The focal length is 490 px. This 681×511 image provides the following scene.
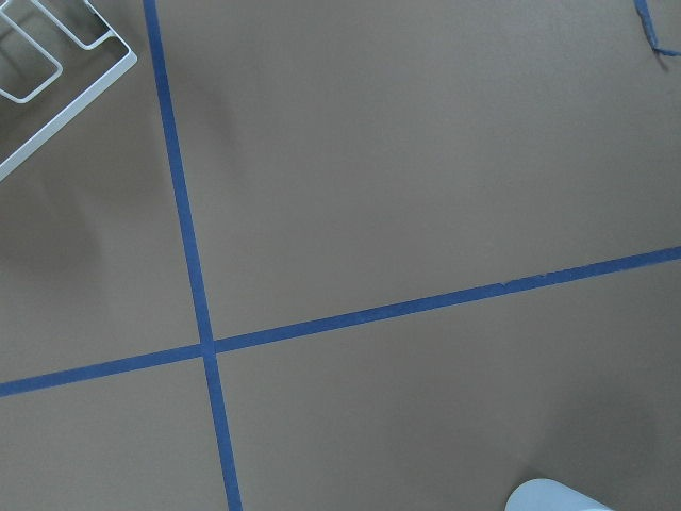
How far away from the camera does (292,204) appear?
1.284 feet

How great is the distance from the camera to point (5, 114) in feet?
1.28

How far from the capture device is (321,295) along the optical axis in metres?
0.39

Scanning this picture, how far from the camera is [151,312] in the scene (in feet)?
1.26

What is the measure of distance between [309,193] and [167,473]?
0.24 m

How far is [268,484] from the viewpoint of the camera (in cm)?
37.4

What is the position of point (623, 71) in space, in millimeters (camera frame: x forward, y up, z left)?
(404, 153, -231)

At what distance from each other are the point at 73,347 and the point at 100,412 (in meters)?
0.05

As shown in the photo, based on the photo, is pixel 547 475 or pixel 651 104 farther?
pixel 651 104

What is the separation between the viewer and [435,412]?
380 mm

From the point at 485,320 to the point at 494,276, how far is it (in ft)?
0.12

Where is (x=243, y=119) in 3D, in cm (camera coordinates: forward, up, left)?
(39.6, 11.1, 7.8)

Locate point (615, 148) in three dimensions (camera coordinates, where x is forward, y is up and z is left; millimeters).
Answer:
(399, 89, -222)

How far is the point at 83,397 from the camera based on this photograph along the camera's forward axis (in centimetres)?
37.7

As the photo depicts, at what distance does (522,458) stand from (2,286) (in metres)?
0.42

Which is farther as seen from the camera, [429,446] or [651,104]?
[651,104]

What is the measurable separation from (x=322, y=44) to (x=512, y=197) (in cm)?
19.7

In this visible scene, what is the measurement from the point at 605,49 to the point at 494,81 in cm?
9.8

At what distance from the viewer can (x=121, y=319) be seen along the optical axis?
1.255ft

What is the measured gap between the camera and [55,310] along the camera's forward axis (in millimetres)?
382
